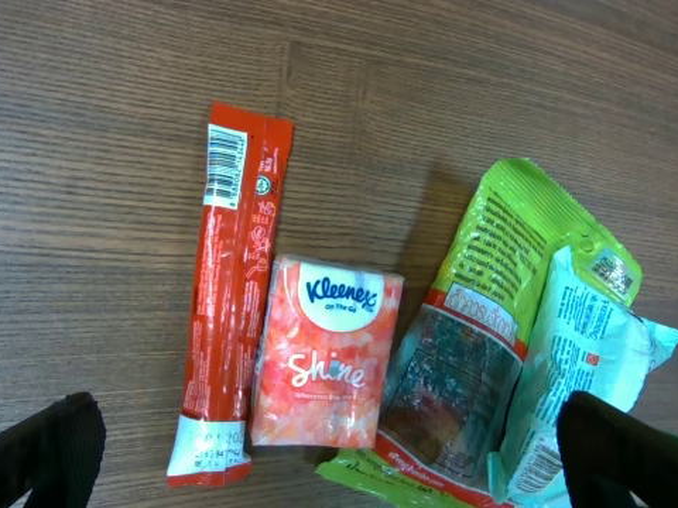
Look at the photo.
I'd like the distance from the camera to the pink Kleenex pack at 325,352. (in inches) Reply in plain English.
Roughly 7.1 inches.
To get my fingers lined up with the pink Kleenex pack at 325,352, which way and how far do I move sideways? (in inches) Reply in plain English.
That's 0.1 inches left.
How far away from the fingertips is the green snack bag at 488,339? (in inches) Reply in plain English.
It measures 5.3 inches.
how far is the red stick packet at 233,282 away from the gripper tips
(in inches) Reply in plain English.
Estimated at 3.9 inches.
